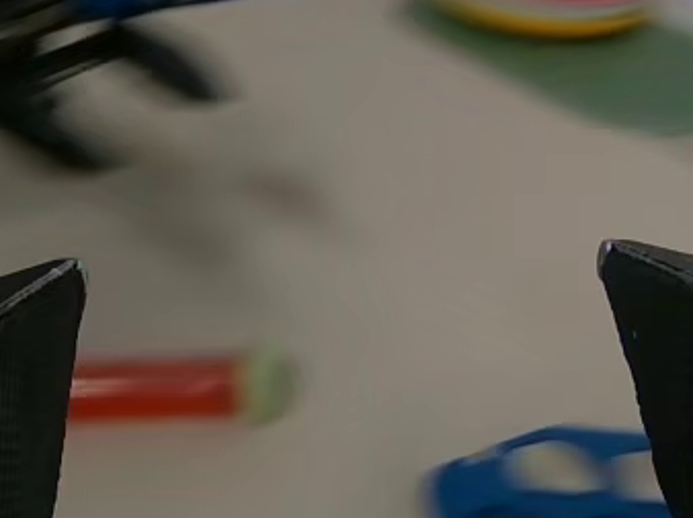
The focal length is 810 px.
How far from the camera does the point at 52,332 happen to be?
86 millimetres

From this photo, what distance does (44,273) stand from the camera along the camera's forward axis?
89 mm

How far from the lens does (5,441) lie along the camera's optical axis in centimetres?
7.2

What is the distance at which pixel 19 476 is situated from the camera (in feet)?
0.25

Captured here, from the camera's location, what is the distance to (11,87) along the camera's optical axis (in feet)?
1.09

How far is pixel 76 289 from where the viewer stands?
0.10 m

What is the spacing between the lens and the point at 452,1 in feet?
2.43

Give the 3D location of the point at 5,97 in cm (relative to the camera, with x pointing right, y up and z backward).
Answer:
(-14.4, 6.9, -33.0)

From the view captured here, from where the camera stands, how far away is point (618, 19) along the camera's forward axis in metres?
0.72

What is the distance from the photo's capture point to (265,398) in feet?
1.14
